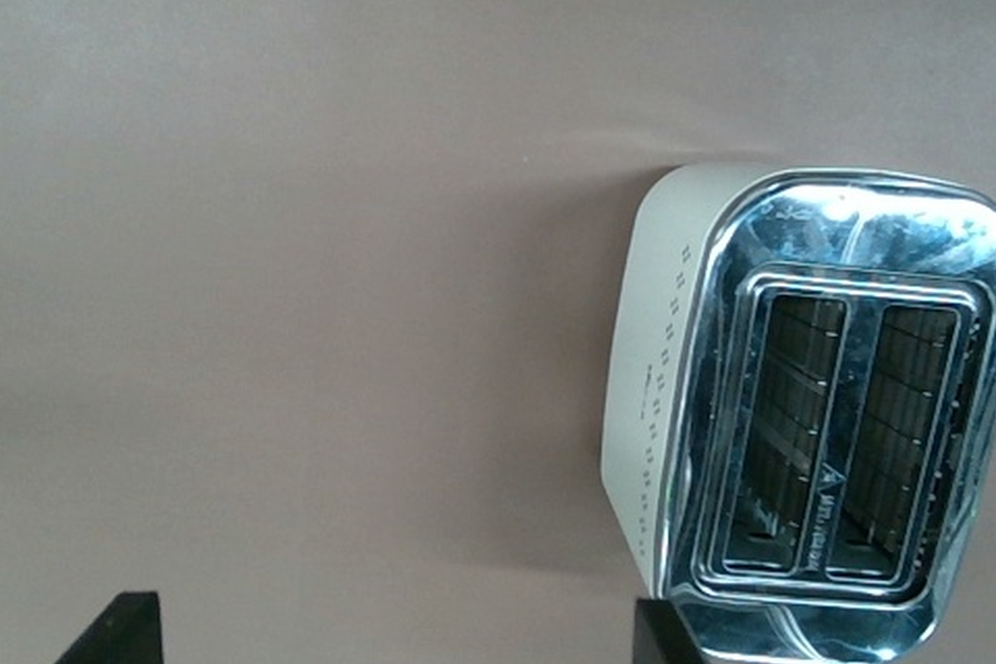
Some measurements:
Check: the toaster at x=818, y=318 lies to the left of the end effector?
nope
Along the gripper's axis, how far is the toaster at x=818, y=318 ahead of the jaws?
Roughly 8.9 in.
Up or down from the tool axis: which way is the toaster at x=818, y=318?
Up.
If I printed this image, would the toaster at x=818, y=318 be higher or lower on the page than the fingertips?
Higher.
